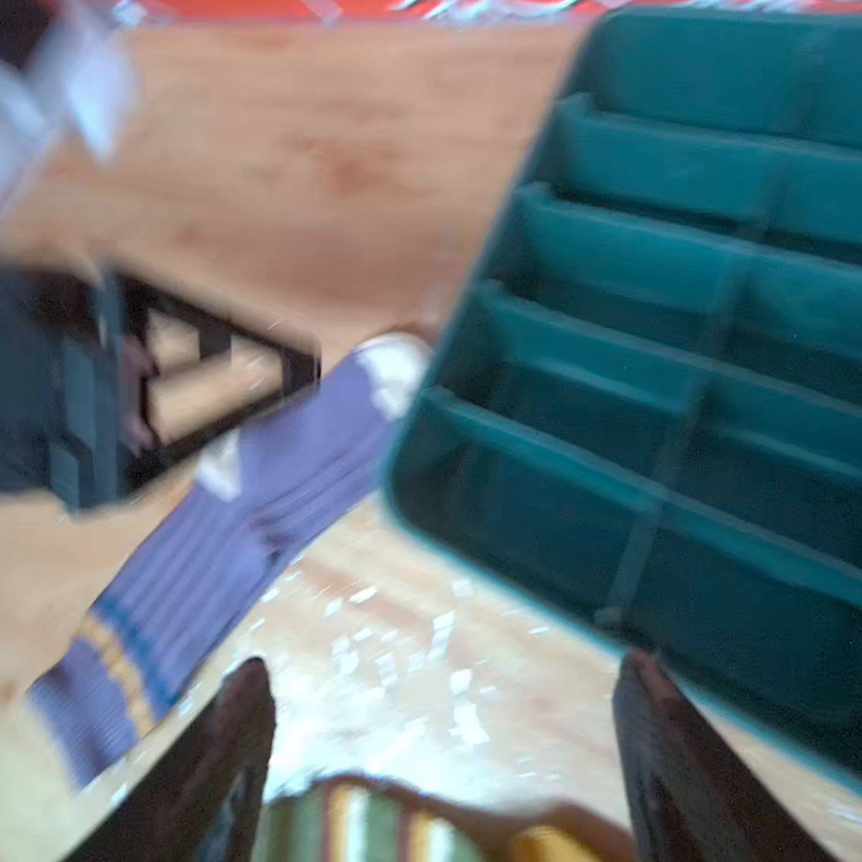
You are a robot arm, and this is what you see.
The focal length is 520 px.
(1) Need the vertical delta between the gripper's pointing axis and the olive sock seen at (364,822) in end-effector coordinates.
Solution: 0.222 m down
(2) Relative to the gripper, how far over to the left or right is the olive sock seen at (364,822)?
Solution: 0.040 m to the left
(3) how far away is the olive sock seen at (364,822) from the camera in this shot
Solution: 0.268 m
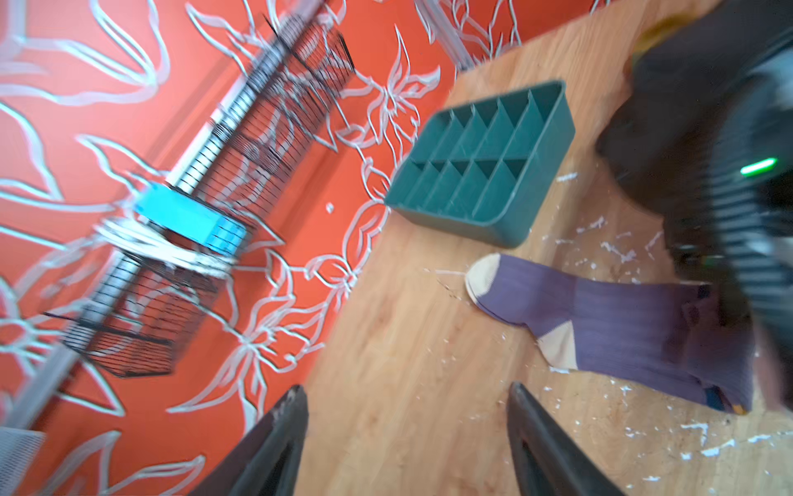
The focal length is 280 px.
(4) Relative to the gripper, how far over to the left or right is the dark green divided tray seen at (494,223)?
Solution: 0.123 m to the right
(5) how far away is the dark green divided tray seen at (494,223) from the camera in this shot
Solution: 0.363 m
